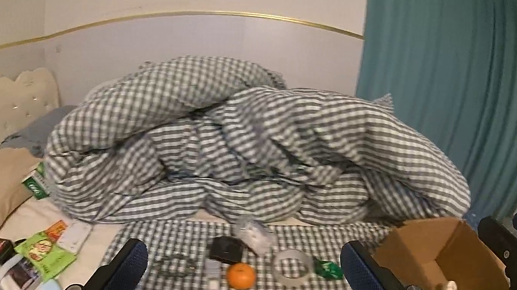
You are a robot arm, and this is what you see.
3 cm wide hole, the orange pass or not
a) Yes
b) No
b)
